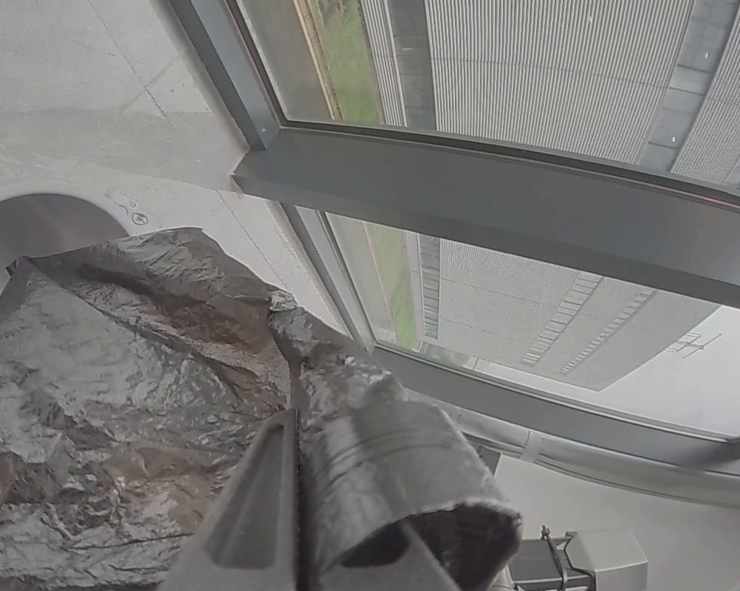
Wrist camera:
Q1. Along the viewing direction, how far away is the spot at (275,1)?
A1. 47.8 centimetres

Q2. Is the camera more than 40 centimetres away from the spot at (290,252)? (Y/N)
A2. Y

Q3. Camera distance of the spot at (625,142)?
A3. 53.4 centimetres

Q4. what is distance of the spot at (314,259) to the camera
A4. 112.8 centimetres

